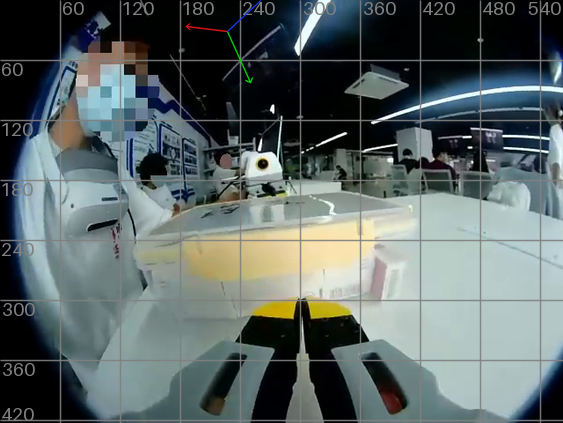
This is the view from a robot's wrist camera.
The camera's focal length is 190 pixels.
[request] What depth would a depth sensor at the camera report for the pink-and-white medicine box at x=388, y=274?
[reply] 0.147 metres
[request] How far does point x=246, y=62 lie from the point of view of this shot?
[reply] 0.725 metres
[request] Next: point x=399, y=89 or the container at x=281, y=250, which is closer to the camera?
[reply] The container at x=281, y=250
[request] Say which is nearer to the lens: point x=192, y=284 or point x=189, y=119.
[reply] Point x=192, y=284
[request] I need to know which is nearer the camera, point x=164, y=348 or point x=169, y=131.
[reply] Point x=164, y=348
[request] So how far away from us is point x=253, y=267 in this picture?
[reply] 0.119 metres
